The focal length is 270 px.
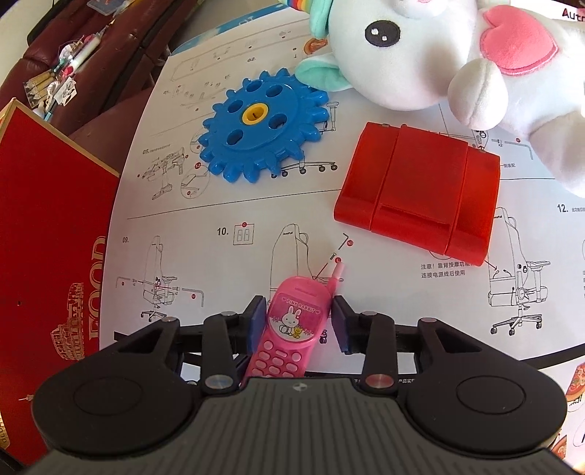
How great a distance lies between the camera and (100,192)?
0.242 m

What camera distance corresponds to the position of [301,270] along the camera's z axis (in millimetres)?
179

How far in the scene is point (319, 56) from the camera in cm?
18.4

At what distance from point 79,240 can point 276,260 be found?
0.211 m

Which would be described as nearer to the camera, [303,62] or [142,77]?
[303,62]

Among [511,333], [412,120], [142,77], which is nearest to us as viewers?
[511,333]

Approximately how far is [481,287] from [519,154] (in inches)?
4.11

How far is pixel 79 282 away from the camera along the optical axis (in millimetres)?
208

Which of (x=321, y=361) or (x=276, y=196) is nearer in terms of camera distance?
(x=321, y=361)

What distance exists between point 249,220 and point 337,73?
135 millimetres

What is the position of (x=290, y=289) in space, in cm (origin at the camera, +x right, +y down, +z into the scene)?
(-0.5, 2.7, 13.8)

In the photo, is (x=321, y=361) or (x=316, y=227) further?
(x=316, y=227)

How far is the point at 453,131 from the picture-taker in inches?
6.61

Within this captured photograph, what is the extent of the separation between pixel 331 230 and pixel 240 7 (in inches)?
70.70

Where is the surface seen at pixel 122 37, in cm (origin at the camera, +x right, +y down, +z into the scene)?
(-87.8, -98.0, 85.4)

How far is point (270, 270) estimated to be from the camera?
0.610 feet

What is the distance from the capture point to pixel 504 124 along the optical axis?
12.3 centimetres

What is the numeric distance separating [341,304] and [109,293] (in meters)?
0.254

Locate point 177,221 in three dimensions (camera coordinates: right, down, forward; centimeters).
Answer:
(-11.0, -1.3, 22.6)

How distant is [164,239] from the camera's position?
0.227 meters

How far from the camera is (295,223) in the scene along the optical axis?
18.9cm

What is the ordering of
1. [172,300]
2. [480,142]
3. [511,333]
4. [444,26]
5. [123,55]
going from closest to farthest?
1. [444,26]
2. [511,333]
3. [480,142]
4. [172,300]
5. [123,55]
